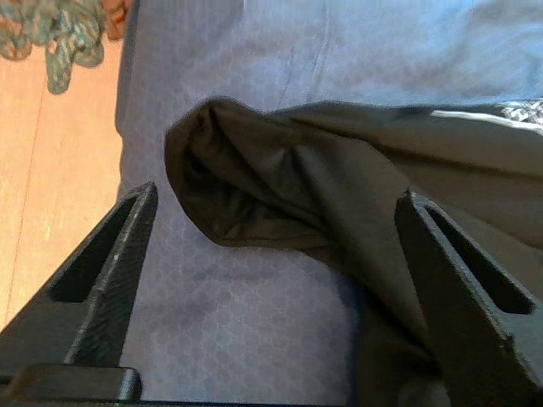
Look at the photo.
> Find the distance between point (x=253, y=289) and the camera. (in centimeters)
17.5
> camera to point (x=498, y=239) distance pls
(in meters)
0.198
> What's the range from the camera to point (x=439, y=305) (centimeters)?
9.4
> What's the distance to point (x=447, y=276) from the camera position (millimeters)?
90
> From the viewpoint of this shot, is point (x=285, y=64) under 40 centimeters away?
Yes.
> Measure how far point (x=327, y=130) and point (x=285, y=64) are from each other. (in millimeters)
57
